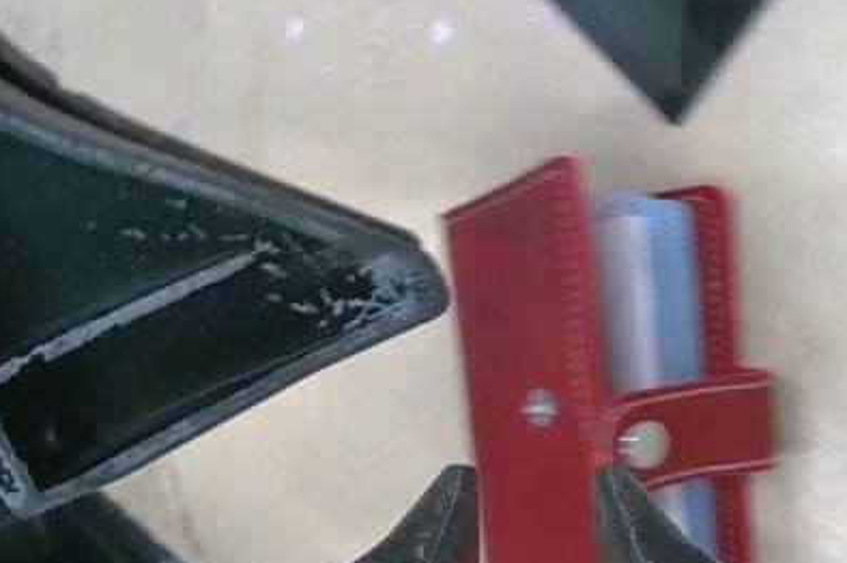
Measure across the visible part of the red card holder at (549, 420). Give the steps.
Physical size ≈ 7.1 cm
Edges: (469, 414), (770, 378)
Apparent size = √((770 − 469)² + (414 − 378)²) = 303 px
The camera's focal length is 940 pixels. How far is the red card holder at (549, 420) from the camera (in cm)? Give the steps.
Distance from the camera = focal length × physical size ÷ apparent size = 940 × 7.1 ÷ 303 = 22.0 cm
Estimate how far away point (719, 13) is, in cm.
20.3
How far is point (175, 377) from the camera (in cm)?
16.6
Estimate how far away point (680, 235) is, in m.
0.205
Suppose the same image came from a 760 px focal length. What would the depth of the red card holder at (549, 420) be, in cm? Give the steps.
Distance from the camera = focal length × physical size ÷ apparent size = 760 × 7.1 ÷ 303 = 17.8 cm
